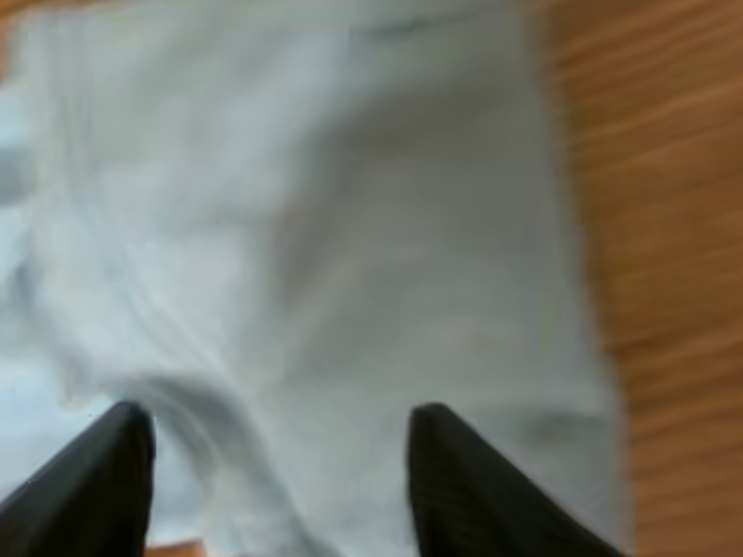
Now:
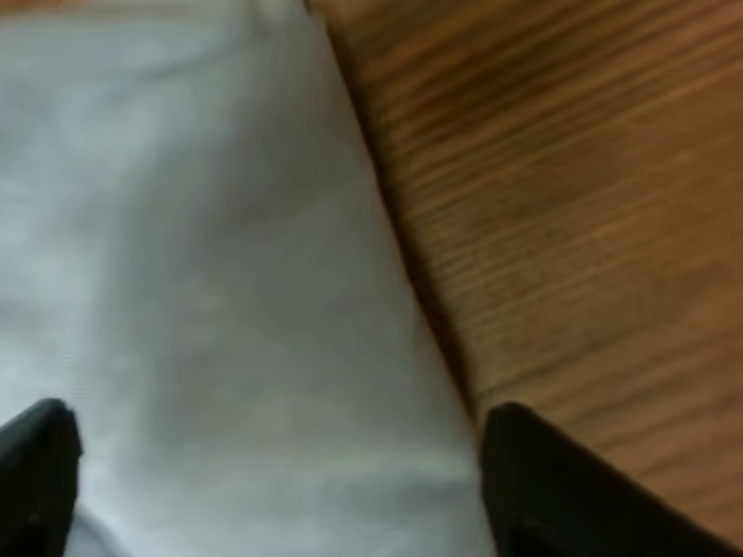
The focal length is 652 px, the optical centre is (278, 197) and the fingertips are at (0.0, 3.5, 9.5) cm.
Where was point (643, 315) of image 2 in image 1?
out of view
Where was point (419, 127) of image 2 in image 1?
[571, 111]
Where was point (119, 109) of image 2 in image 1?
[353, 56]
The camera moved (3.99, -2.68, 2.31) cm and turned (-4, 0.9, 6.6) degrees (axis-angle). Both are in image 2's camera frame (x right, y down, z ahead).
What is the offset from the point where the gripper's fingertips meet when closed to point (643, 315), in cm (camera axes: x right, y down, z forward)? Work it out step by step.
Same point in image 1: out of view, so can't triangulate
Estimated depth: about 14.7 cm
Right of the camera = (x - centre x) * depth / focal length = (643 - 278) * 14.7 / 652 = 8.2 cm
Down from the camera = (y - centre y) * depth / focal length = (315 - 197) * 14.7 / 652 = 2.7 cm
Offset = (right, down, depth) - fingertips = (8.2, 2.7, 14.7) - (0.0, 3.5, 9.5) = (8.2, -0.8, 5.2) cm
Between the fingers? no
